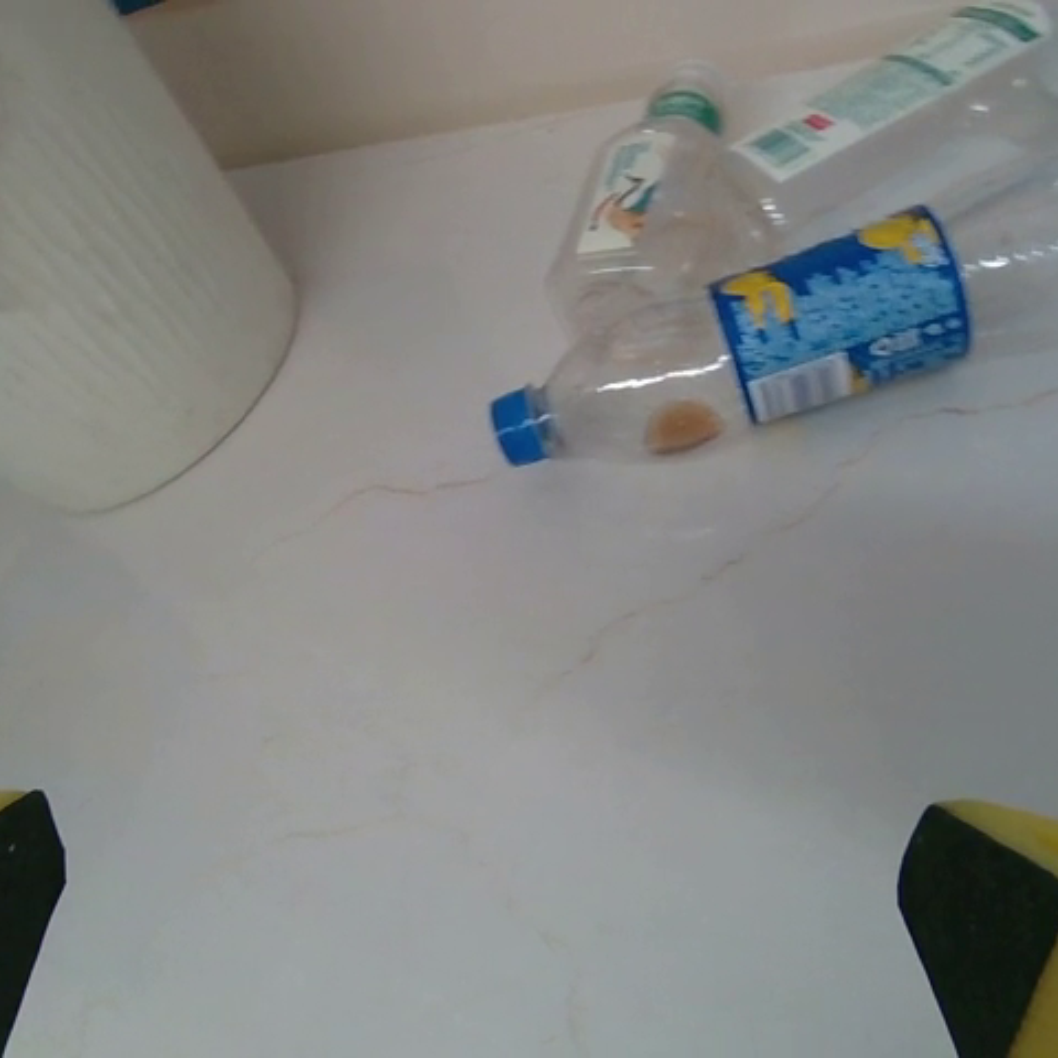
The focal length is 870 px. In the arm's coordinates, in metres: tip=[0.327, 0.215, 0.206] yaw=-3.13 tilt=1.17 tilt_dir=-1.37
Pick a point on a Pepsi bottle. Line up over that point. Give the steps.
Pepsi bottle: pixel (761, 351)
Spot straight below the gripper: (767, 1050)
Error right in the picture ≈ 0.047 m
Error up in the picture ≈ 0.202 m
Picture right, in the arm's axes = (cos(yaw), sin(yaw)) = (cos(-3.13), sin(-3.13)) = (-1.000, -0.012)
Picture up, in the arm's axes = (-sin(yaw), cos(yaw)) = (0.012, -1.000)
Move = error right × picture right + error up × picture up = 0.047 × (-1.000, -0.012) + 0.202 × (0.012, -1.000) = (-0.045, -0.203) m
Target = tip + move = (0.327, 0.215) + (-0.045, -0.203) = (0.282, 0.012) m
Length of the move = √((-0.045)² + (-0.203)²) = 0.208 m
Lined up already (within 0.02 m)? 0.208 ≥ 0.02, so no
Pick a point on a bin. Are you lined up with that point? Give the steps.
Bin: pixel (54, 287)
Spot straight below the gripper: (767, 1050)
Error right in the picture ≈ -0.241 m
Error up in the picture ≈ 0.302 m
Picture right, in the arm's axes = (cos(yaw), sin(yaw)) = (cos(-3.13), sin(-3.13)) = (-1.000, -0.012)
Picture up, in the arm's axes = (-sin(yaw), cos(yaw)) = (0.012, -1.000)
Move = error right × picture right + error up × picture up = -0.241 × (-1.000, -0.012) + 0.302 × (0.012, -1.000) = (0.245, -0.299) m
Target = tip + move = (0.327, 0.215) + (0.245, -0.299) = (0.572, -0.084) m
Length of the move = √(0.245² + (-0.299)²) = 0.387 m
Lined up (within 0.02 m)? 0.387 ≥ 0.02, so no
